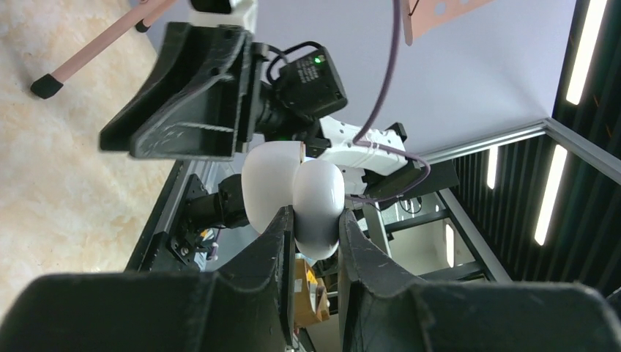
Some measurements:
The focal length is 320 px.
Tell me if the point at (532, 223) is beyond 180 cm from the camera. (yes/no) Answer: Yes.
